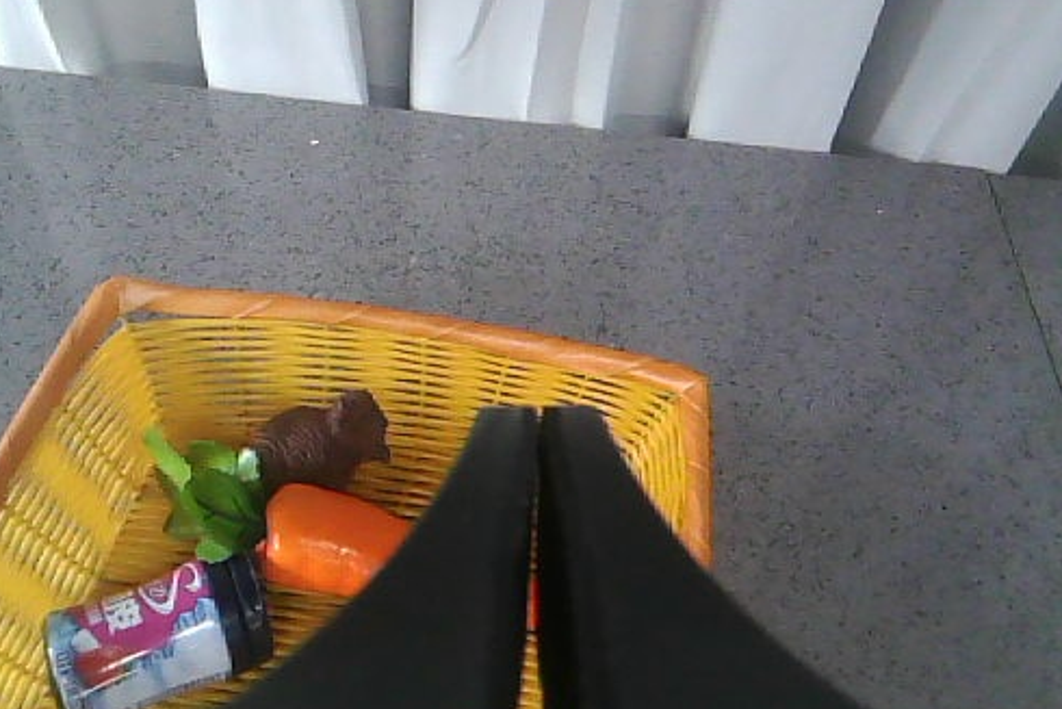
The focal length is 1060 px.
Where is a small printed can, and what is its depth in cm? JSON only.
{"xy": [185, 629], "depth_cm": 41.2}
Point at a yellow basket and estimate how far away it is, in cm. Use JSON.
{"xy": [59, 521], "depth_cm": 44.5}
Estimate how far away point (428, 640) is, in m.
0.07
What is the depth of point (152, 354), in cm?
49.6
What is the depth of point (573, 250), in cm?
63.0
